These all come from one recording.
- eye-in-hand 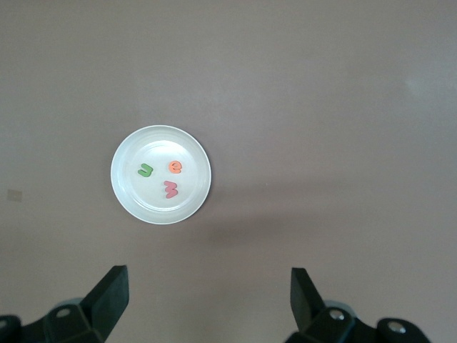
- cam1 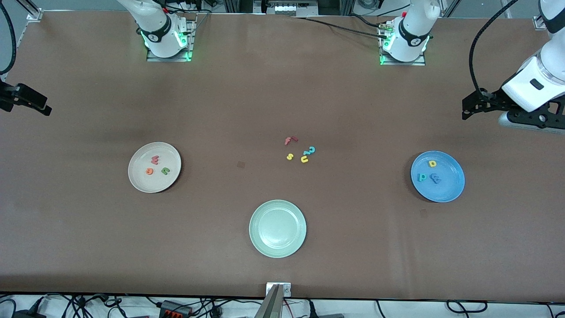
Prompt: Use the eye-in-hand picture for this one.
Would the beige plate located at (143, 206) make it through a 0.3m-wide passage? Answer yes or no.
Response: yes

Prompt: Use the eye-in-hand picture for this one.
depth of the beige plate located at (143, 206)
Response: 0.570m

